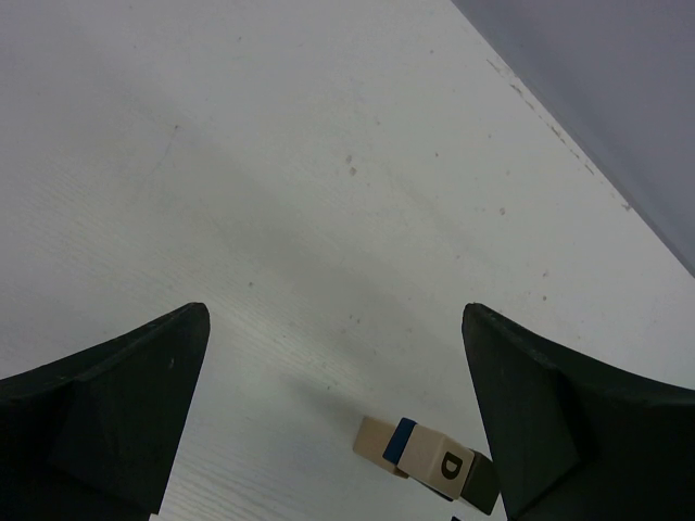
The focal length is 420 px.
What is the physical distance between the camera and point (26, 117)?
27.3 cm

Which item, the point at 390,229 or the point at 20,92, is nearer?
the point at 20,92

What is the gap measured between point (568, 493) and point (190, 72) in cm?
35.4

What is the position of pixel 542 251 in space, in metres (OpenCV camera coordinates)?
(0.215, -0.014, 0.482)

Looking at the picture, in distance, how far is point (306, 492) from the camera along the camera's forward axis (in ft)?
1.055

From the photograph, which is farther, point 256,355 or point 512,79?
point 512,79

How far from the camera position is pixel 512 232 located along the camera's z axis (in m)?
0.462

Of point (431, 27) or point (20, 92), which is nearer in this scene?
point (20, 92)

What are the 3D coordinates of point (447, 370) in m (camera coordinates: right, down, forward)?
(0.088, 0.100, 0.397)

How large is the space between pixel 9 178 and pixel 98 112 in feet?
0.233

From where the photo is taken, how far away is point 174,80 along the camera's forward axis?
31.9cm

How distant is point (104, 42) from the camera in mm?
300

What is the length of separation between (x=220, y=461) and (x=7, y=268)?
186 mm

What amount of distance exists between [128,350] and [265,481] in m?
0.252

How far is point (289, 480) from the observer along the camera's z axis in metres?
0.317

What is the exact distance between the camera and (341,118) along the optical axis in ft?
1.253

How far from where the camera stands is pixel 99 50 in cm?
29.8
